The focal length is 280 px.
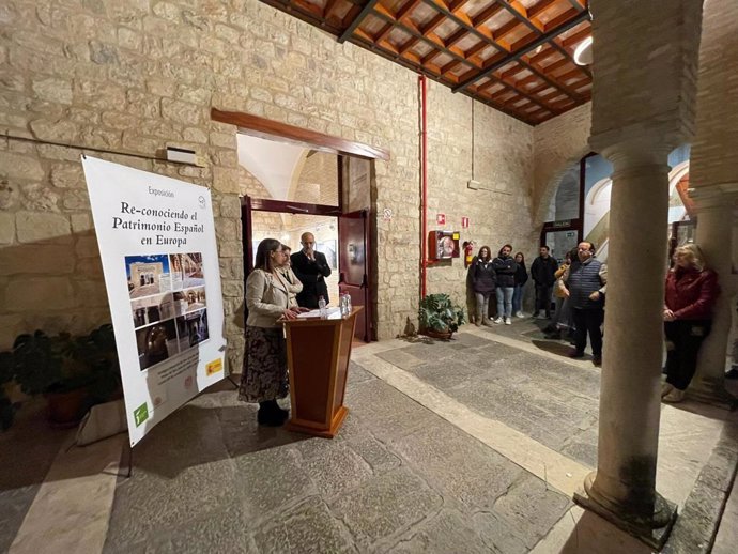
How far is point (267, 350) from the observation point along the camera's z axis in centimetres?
226

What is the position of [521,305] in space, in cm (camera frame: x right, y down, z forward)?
(355, 66, 658)

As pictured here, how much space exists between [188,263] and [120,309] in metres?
0.64

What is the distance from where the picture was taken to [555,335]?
15.6 ft

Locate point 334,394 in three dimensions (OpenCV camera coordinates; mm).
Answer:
(-267, 899, 2164)

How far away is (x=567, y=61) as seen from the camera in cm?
461

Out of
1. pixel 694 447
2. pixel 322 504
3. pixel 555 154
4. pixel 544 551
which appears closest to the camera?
pixel 544 551

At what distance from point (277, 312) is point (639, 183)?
90.4 inches

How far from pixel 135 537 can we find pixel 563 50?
688 centimetres

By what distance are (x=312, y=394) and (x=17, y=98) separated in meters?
3.42

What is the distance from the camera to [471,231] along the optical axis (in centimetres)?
570

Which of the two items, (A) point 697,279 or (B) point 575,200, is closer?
(A) point 697,279

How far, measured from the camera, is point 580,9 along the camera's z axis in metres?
3.49

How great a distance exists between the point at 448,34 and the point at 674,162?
4998mm

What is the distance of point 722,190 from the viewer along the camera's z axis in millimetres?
2637

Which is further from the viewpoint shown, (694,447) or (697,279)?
(697,279)

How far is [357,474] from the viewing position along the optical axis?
1.79 m

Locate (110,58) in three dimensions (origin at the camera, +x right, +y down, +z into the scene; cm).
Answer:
(-243, -206, 265)

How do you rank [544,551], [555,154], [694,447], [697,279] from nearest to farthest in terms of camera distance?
[544,551], [694,447], [697,279], [555,154]

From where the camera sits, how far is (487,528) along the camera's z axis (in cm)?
142

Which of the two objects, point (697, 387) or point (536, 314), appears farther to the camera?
point (536, 314)

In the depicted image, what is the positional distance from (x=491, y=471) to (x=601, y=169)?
7.36 metres

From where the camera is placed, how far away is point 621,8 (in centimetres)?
140
